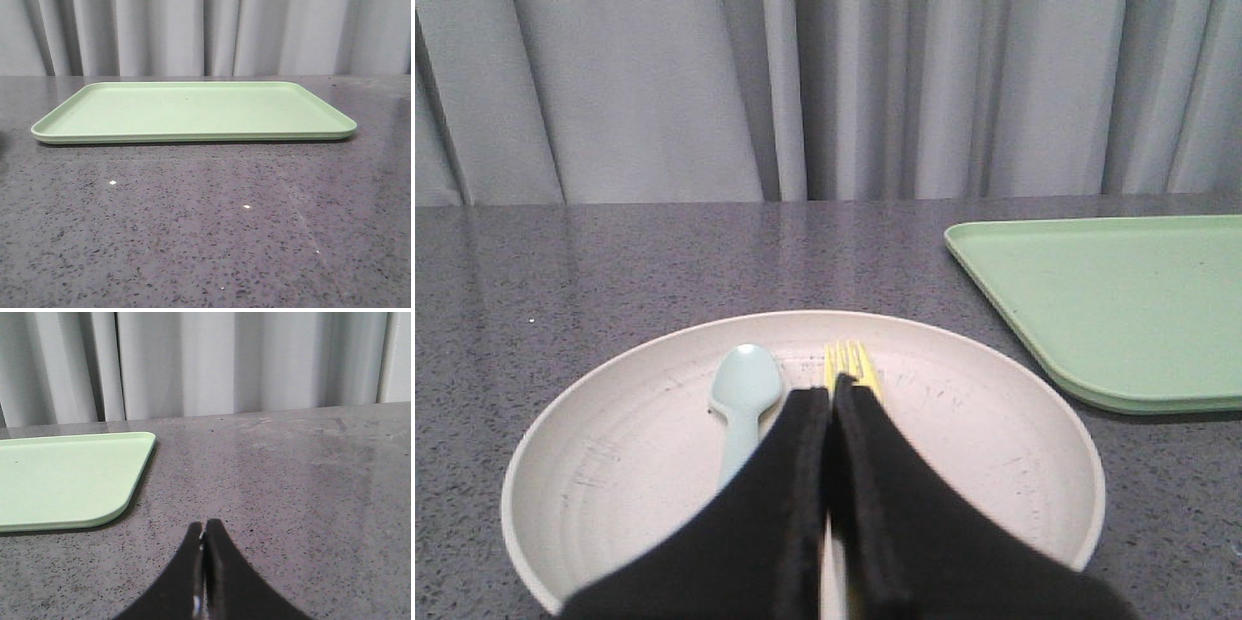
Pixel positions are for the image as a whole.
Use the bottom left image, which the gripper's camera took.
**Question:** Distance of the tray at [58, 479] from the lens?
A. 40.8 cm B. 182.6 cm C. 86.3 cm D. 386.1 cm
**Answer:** A.

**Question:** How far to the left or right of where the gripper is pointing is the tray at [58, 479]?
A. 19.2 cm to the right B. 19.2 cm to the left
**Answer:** B.

